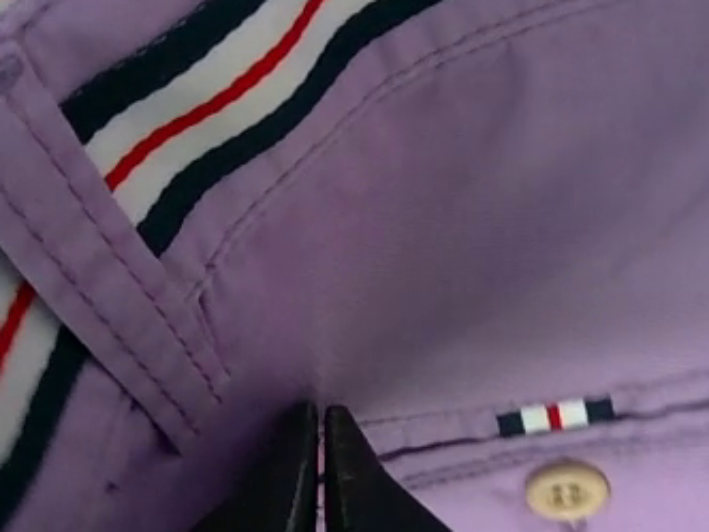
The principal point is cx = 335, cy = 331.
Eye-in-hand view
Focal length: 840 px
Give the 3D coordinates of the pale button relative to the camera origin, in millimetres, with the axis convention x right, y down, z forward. [44, 30, 158]
